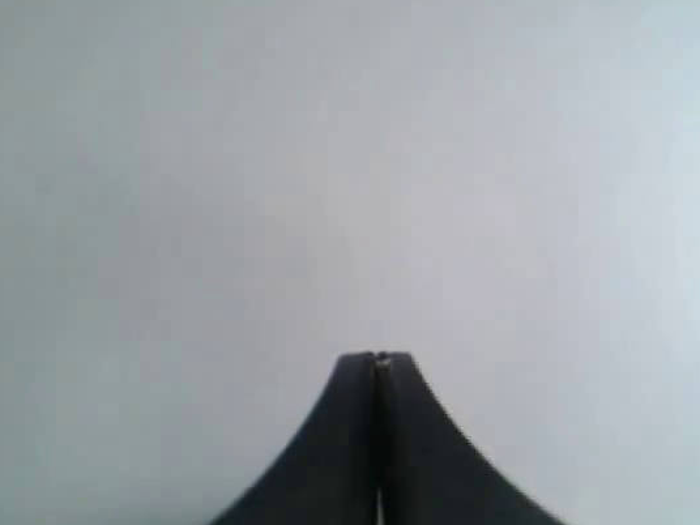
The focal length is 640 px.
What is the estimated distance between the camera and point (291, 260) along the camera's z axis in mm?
572

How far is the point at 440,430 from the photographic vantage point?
89 mm

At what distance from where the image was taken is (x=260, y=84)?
0.574m

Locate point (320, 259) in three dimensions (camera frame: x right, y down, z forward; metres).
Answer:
(-0.026, -0.003, 0.572)

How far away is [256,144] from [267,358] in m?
0.190

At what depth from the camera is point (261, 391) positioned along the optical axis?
569 millimetres

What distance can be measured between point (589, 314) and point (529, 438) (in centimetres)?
12.0

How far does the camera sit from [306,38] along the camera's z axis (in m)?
0.575

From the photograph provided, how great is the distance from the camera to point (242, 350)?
0.571m

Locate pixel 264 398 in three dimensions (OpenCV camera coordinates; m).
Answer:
(-0.074, 0.118, 0.569)

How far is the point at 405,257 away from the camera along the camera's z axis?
570 millimetres

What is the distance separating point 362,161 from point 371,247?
7.8 cm

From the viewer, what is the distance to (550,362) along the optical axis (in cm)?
56.7

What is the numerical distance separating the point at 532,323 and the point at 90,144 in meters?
0.418

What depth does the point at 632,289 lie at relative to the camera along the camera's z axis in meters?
0.569

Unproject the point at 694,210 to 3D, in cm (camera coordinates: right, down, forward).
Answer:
(30.8, -4.6, 57.1)

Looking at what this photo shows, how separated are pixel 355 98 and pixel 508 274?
0.210m

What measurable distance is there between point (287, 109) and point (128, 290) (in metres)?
0.212
